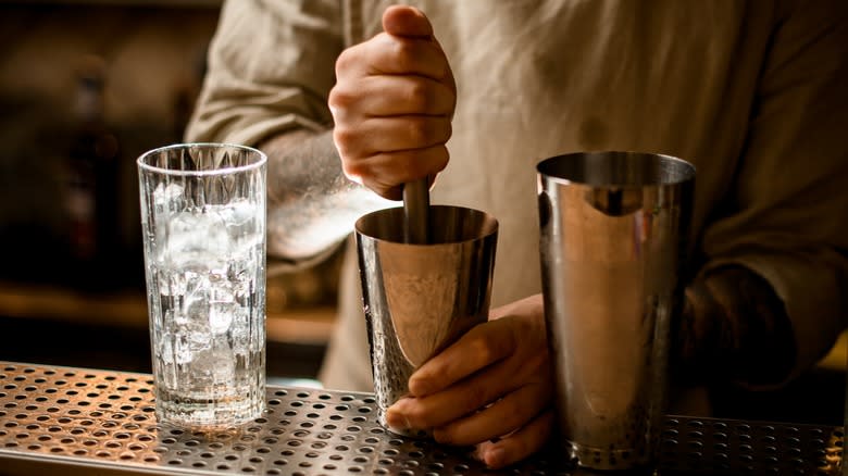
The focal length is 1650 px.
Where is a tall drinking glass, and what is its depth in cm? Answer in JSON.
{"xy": [206, 280], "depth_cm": 97.9}
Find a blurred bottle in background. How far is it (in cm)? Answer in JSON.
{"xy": [92, 185], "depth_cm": 212.5}
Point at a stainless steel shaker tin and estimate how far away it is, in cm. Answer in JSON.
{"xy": [611, 296], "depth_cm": 91.0}
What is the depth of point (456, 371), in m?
0.963
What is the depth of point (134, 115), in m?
2.224
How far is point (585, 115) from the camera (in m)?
1.425
